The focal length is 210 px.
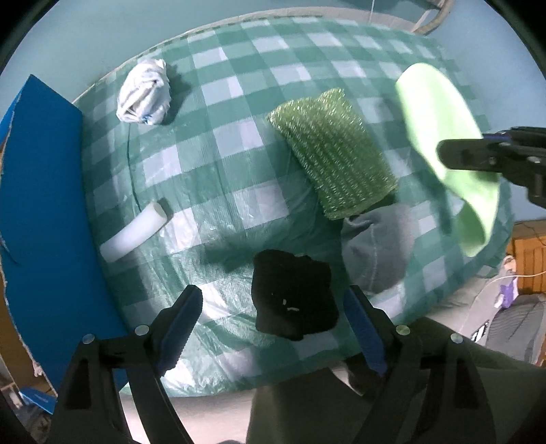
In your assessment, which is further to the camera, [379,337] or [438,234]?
[438,234]

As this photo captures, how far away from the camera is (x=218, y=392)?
0.476 ft

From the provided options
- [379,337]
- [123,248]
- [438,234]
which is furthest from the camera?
[438,234]

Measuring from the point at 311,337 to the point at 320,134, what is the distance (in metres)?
0.161

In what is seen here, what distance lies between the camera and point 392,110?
166 millimetres

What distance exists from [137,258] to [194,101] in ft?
0.486

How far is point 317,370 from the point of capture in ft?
0.494

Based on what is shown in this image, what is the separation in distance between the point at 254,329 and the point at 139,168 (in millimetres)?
167

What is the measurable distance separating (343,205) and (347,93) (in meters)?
0.123

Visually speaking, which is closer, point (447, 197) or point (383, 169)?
point (383, 169)

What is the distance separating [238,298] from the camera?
0.152 m

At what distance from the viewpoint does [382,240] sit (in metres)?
0.115

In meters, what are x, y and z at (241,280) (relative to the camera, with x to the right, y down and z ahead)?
(-0.023, 0.038, 0.152)

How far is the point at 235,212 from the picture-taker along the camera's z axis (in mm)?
155

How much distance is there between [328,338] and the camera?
15.3cm

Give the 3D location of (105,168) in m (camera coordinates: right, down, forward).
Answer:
(-0.163, -0.060, 0.150)

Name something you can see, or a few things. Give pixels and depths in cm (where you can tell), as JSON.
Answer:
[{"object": "blue board", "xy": [38, 191]}, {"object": "balled white cloth", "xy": [143, 90], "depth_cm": 10.9}, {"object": "crumpled black cloth", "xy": [293, 295], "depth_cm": 10.6}, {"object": "grey cloth", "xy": [375, 249], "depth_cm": 11.5}, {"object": "white foam tube", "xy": [134, 232], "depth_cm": 13.8}, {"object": "checked tablecloth", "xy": [238, 143], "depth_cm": 15.7}]

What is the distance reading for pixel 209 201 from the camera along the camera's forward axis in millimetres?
154
